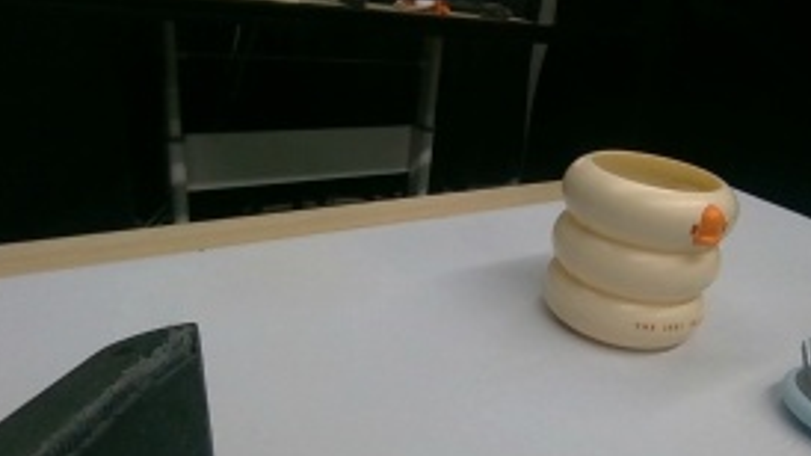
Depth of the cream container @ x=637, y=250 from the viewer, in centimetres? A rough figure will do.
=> Looks like 36 cm.
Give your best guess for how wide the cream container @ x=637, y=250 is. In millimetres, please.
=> 98 mm wide.
